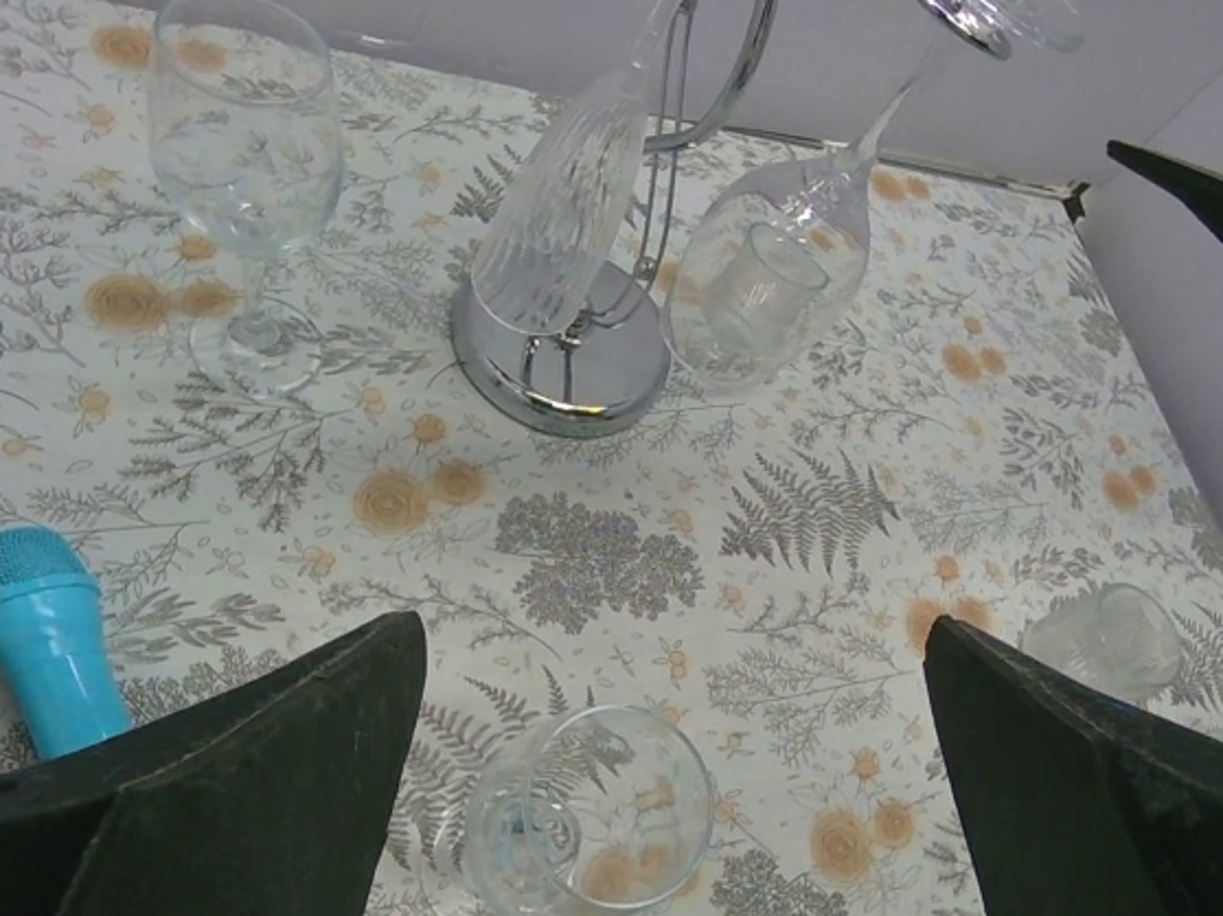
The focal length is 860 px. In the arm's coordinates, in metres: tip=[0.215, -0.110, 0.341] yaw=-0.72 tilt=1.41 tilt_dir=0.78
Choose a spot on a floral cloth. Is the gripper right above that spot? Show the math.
Floral cloth: pixel (737, 568)
Going straight down, the gripper lands at: (402, 877)
Offset right in the image ~ 0.178 m
Offset up in the image ~ 0.197 m
Image right, in the arm's axes = (cos(yaw), sin(yaw)) = (cos(-0.72), sin(-0.72)) = (0.752, -0.659)
Image up, in the arm's axes = (-sin(yaw), cos(yaw)) = (0.659, 0.752)
Move = offset right * image right + offset up * image up = 0.178 * (0.752, -0.659) + 0.197 * (0.659, 0.752) = (0.264, 0.031) m
New position = tip + move = (0.215, -0.110) + (0.264, 0.031) = (0.479, -0.079) m
Distance to move = sqrt(0.264**2 + 0.031**2) = 0.266 m
Lined up (within 0.02 m)? 0.266 >= 0.02, so no
